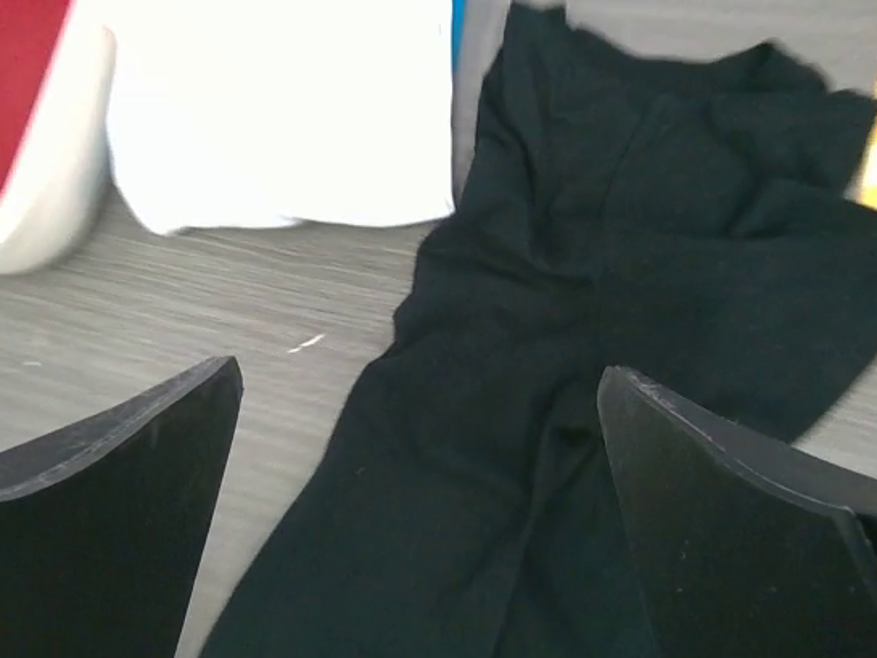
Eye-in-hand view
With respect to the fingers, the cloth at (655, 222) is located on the right.
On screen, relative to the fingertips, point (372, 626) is lower.
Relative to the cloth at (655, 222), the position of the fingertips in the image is lower.
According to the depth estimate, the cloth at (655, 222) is 34.2cm from the camera.
